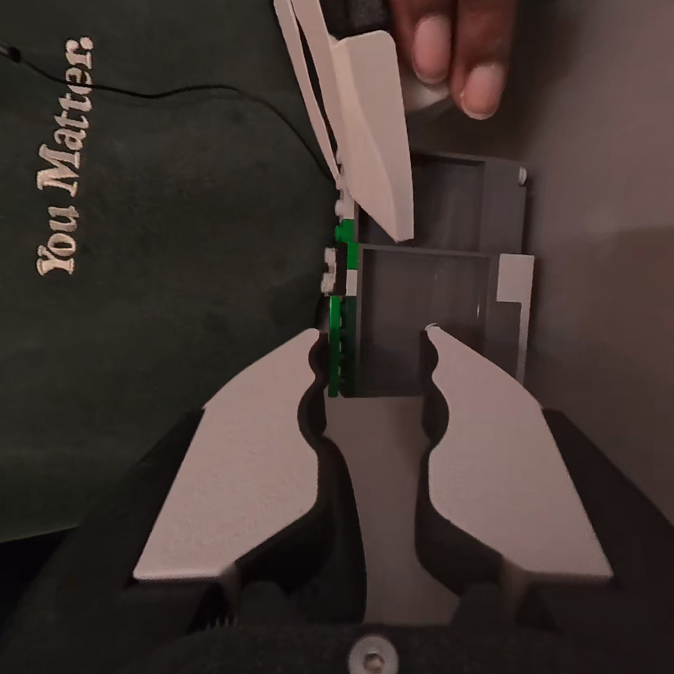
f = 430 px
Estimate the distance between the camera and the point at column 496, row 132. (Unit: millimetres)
That's 186 mm.

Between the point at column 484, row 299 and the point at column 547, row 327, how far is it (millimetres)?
31 mm or so.

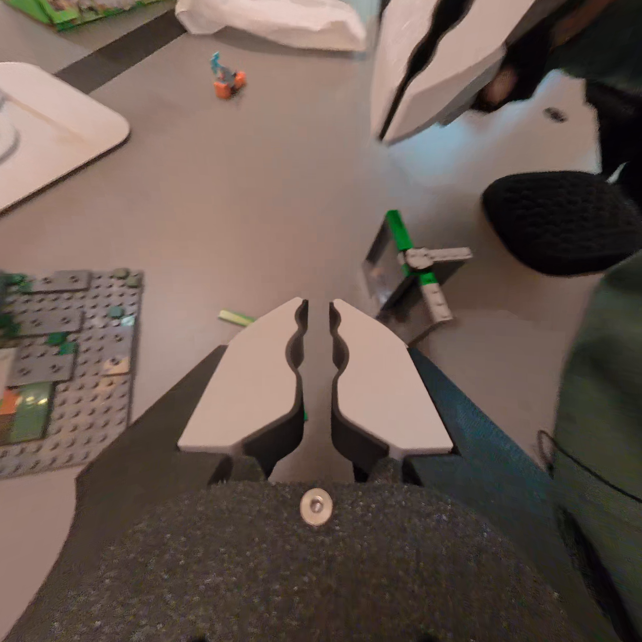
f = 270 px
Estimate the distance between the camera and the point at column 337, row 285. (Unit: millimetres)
That's 228 mm.

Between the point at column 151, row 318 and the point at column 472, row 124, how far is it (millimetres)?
449 mm or so.

